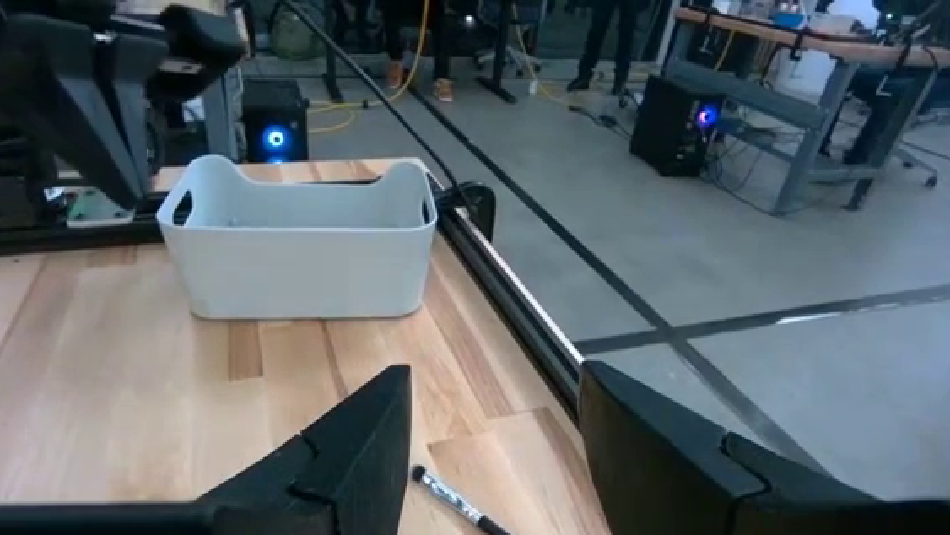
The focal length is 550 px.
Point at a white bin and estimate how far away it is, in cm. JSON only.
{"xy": [291, 250], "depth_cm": 38.2}
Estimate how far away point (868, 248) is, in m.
2.701
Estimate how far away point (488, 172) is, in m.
3.127
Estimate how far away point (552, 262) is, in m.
2.314
